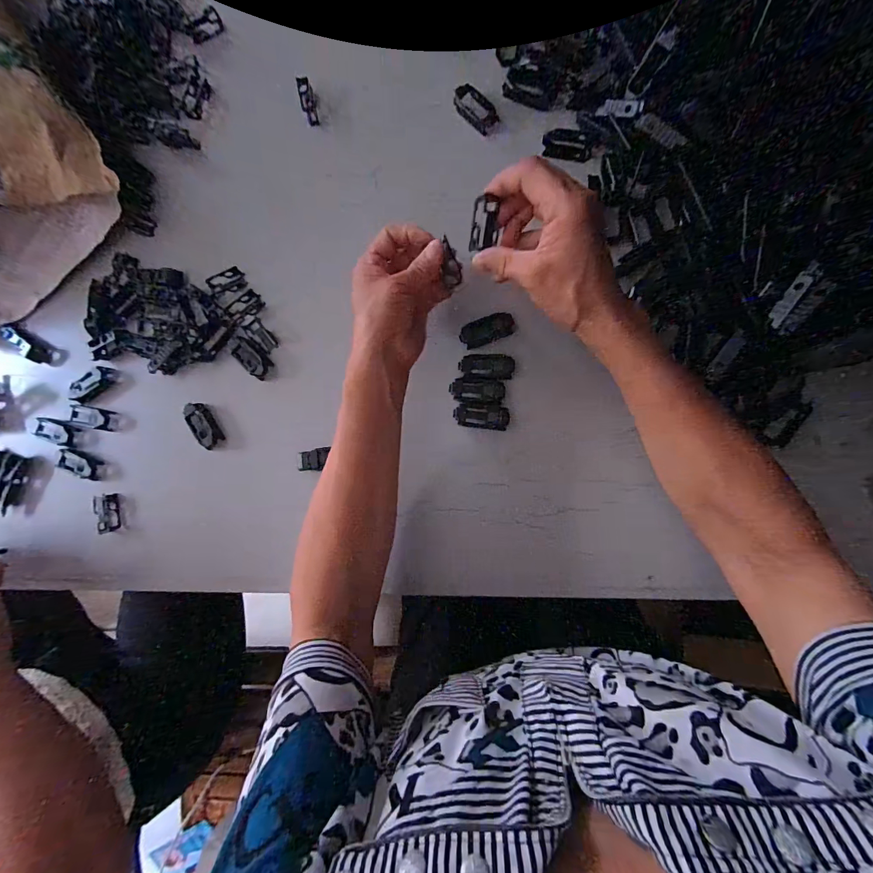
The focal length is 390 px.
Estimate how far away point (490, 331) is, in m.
0.36
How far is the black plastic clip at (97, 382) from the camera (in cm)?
41.9
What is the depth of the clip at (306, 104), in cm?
40.5
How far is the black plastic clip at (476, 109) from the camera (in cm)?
38.2
